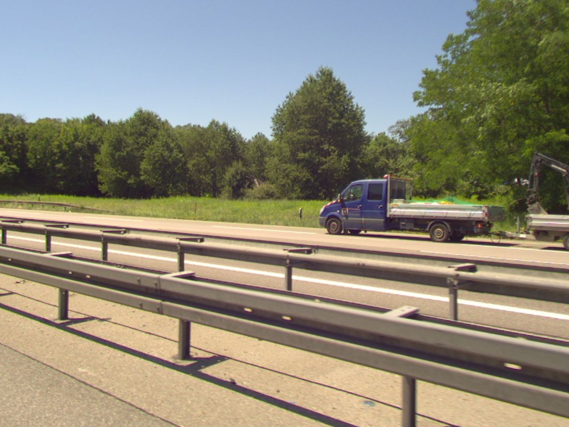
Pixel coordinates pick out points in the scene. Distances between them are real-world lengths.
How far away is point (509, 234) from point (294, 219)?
1241 cm

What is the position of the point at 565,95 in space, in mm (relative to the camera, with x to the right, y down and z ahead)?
(15291, -6318, 29141)

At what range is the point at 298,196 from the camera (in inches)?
2211

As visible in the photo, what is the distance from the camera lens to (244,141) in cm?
7909

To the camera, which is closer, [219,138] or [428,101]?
[428,101]

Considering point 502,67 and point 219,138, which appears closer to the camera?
point 502,67

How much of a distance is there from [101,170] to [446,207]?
6186cm

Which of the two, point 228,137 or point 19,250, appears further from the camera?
point 228,137

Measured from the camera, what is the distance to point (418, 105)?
121ft

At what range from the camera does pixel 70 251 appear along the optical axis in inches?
483

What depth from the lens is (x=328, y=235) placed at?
22730 millimetres

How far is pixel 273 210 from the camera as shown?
127 feet

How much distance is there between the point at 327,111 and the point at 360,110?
3.58 m

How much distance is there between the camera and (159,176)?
71096 mm

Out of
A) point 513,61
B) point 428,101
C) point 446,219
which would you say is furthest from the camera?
point 428,101

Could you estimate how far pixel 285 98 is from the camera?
58.8m

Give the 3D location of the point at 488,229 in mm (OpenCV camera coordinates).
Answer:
(6930, 510, 18363)

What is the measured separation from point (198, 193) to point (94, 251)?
221ft

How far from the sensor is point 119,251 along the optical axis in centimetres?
1252

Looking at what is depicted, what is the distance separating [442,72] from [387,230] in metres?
13.8

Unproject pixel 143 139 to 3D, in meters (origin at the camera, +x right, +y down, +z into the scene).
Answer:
(-20.43, -10.32, 73.31)

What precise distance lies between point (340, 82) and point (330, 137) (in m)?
6.24

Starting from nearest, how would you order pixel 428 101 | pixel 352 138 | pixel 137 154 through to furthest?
pixel 428 101 → pixel 352 138 → pixel 137 154
